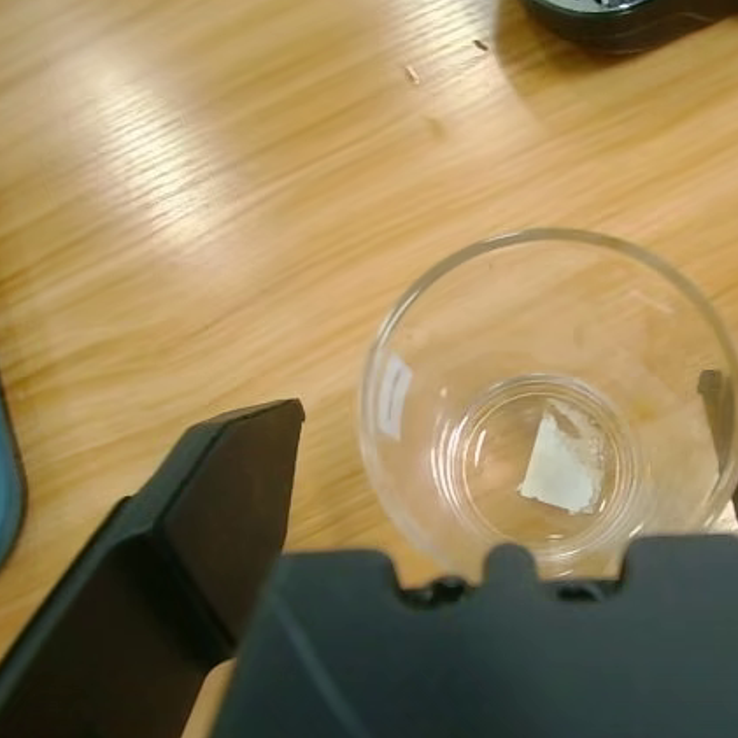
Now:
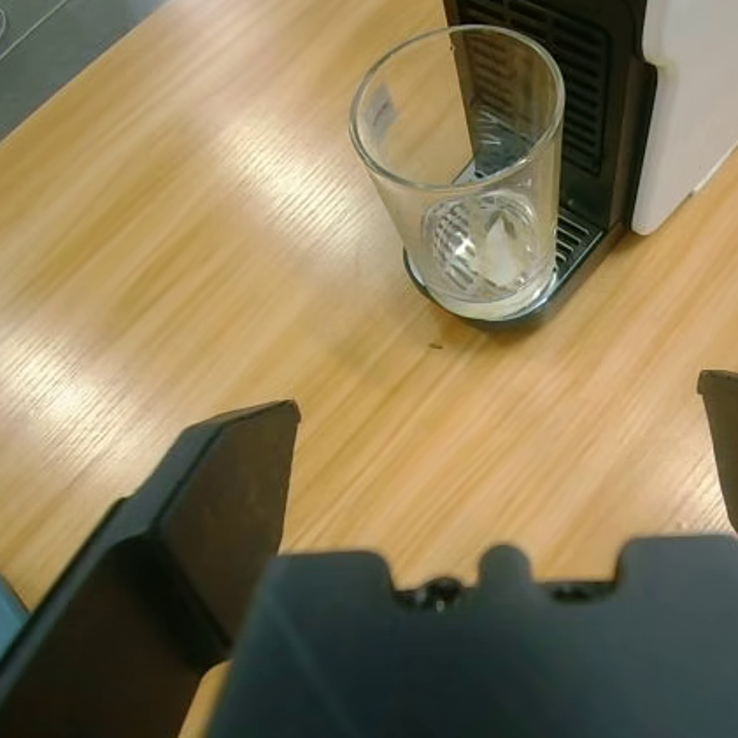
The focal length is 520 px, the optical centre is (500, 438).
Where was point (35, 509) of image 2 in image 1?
[3, 76]
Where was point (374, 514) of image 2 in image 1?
[334, 197]
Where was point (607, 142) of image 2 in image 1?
out of view
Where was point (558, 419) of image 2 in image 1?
[584, 174]
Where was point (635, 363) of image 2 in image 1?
[703, 147]
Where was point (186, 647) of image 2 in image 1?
on the gripper
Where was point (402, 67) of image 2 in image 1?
out of view
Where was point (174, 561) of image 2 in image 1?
on the gripper
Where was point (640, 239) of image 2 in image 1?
out of view
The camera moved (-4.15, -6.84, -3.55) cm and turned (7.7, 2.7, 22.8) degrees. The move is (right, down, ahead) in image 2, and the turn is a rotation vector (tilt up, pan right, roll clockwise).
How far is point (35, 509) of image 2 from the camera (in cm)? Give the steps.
In image 1: (3, 76)
Lens distortion: too large to triangulate
Depth ≈ 26.3 cm
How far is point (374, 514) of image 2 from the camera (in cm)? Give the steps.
In image 1: (334, 197)
Lens distortion: small
Corrected for the turn = (334, 197) rotated by (-7.7, -2.7, -22.8) degrees = (249, 356)
Disparity in y = 356 − 514 = -158 px
Pixels from centre = 356 − 438 = -82 px
Depth = (focal length × move down − pixels from centre × move ahead) ÷ disparity = (520 × (-6.84) − (-82) × (-3.55)) ÷ (-158) = (-3556.8 − 291.1) ÷ (-158) = -3847.9 ÷ (-158) = 24.4 cm
